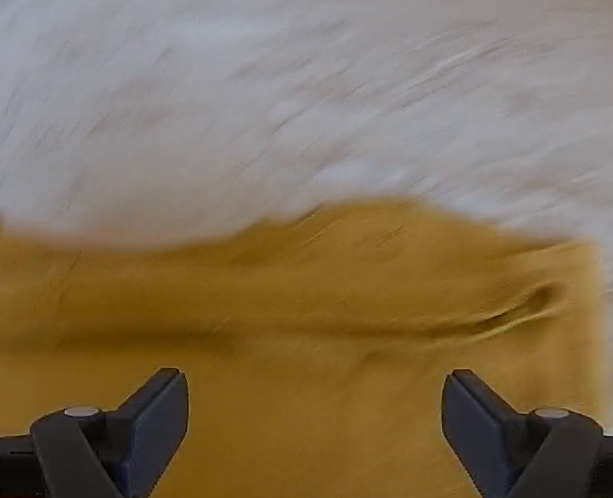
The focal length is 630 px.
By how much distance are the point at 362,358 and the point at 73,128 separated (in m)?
0.30

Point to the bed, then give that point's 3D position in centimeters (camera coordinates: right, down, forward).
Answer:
(479, 64), at (12.0, -12.9, 41.6)

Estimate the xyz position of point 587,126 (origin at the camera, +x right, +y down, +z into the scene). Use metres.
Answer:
(0.160, -0.070, 0.331)

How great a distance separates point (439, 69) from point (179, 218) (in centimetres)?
21.5

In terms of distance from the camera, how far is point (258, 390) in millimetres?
216

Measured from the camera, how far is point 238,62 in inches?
18.65

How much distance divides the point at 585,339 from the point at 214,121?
0.887 ft

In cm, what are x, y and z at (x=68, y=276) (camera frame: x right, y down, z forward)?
(-10.3, 1.2, 25.9)

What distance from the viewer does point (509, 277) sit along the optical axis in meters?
0.23

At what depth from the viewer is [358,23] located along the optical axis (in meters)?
0.51

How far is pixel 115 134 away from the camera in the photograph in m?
0.40

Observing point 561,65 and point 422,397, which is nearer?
point 422,397

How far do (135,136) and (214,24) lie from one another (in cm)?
21.8

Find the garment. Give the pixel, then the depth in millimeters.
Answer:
[224, 310], 238 millimeters

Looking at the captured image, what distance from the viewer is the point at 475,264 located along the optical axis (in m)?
0.25

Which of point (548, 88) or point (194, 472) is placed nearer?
point (194, 472)

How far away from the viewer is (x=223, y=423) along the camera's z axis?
20.7 centimetres

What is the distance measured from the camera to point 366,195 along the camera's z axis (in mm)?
304

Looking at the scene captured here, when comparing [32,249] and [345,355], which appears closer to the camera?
[345,355]
